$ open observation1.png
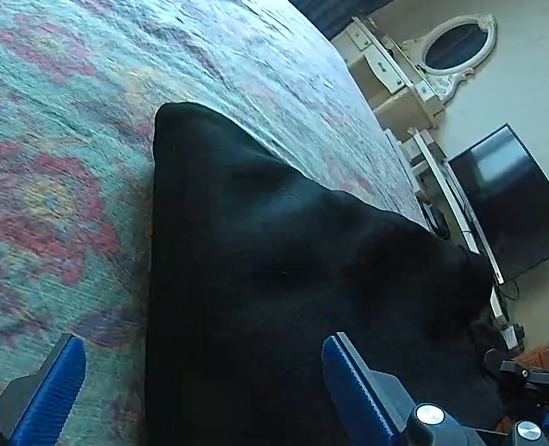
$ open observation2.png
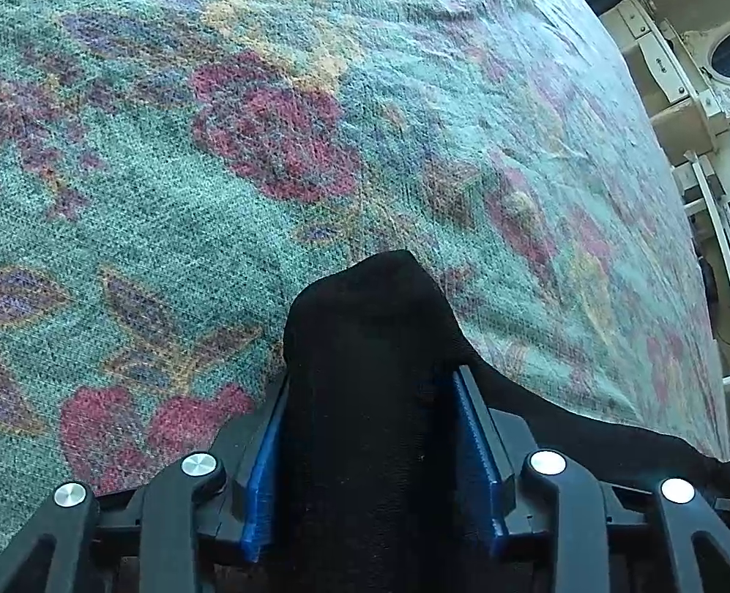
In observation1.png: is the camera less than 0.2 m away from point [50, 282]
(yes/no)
Yes.
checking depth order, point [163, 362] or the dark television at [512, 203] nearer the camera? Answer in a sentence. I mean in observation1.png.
Pretty sure it's point [163, 362].
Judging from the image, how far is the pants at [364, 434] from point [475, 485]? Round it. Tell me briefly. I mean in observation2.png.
0.03 m or so.
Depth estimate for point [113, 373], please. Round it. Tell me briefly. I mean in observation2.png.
0.09 m.
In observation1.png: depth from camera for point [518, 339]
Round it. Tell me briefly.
Estimated at 1.50 m.
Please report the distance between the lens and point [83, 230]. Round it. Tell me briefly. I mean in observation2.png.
Somewhere near 0.09 m.
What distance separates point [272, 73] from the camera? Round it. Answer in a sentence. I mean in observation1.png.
The depth is 0.56 m.
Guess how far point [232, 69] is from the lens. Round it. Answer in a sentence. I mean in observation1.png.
Point [232, 69] sits about 0.43 m away.
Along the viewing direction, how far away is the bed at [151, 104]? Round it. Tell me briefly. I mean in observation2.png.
Maybe 0.11 m.
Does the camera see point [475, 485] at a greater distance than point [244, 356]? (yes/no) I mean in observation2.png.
No.
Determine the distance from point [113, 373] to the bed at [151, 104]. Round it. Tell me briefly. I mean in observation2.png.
Roughly 0.08 m in a straight line.
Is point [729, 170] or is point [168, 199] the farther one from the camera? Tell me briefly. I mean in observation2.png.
Point [729, 170], I'd say.
